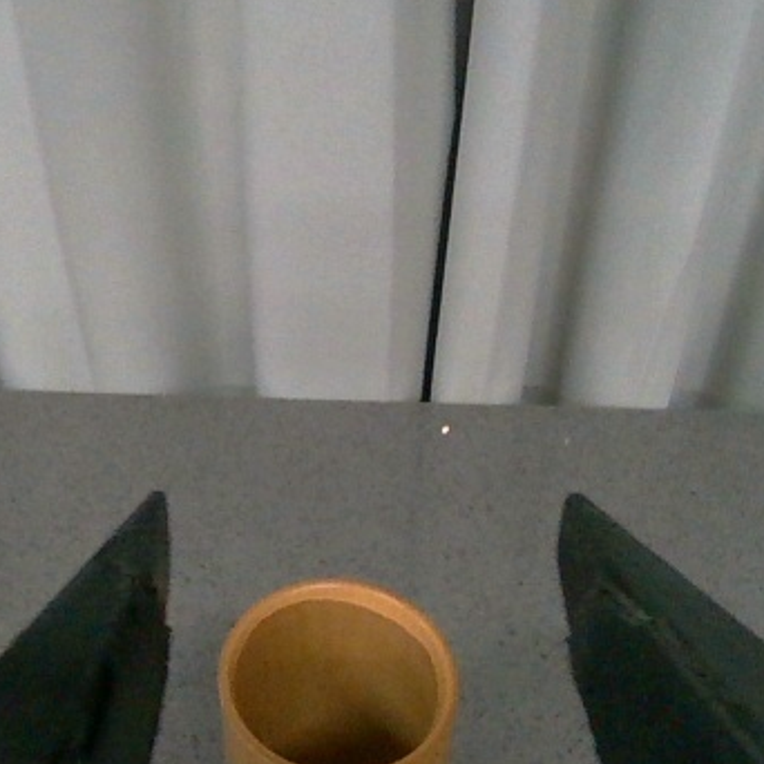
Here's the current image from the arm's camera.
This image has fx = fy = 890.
In my own camera frame, to point at the smooth bamboo-like cylindrical holder at column 333, row 673 I have to go down.
In the pointing direction, the distance still to close between the jaws and the smooth bamboo-like cylindrical holder at column 333, row 673 is 15.1 centimetres.
